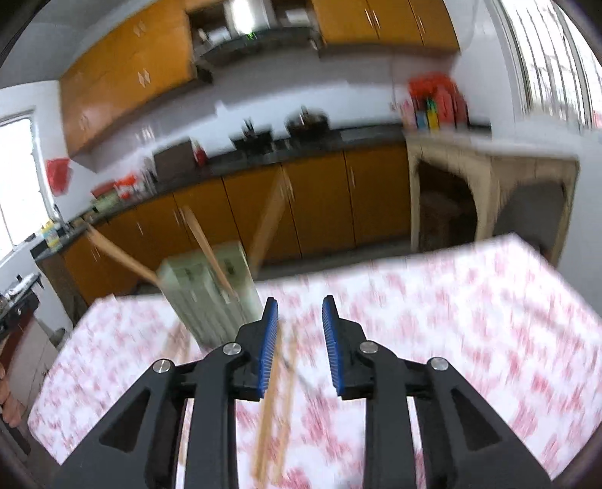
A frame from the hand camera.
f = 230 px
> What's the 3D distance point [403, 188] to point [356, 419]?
Point [356, 419] lies at a distance from point [403, 188] of about 143.9 cm.
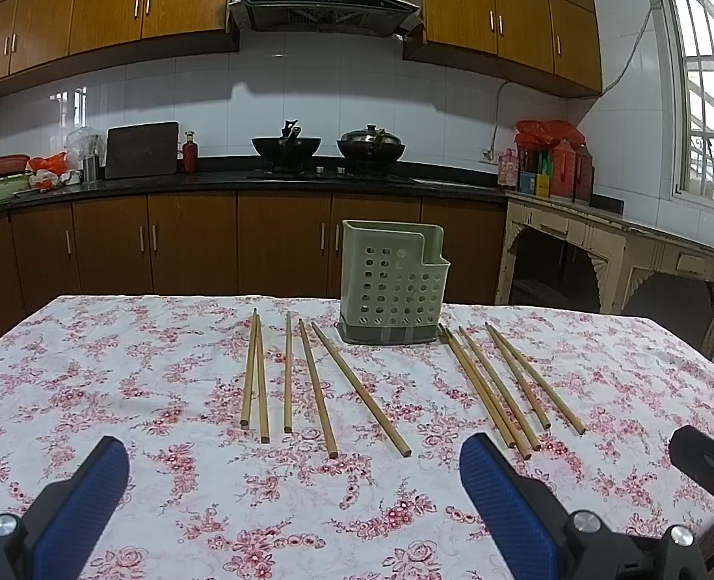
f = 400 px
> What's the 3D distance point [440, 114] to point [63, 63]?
Point [63, 63] lies at a distance from point [440, 114] of about 206.8 cm.
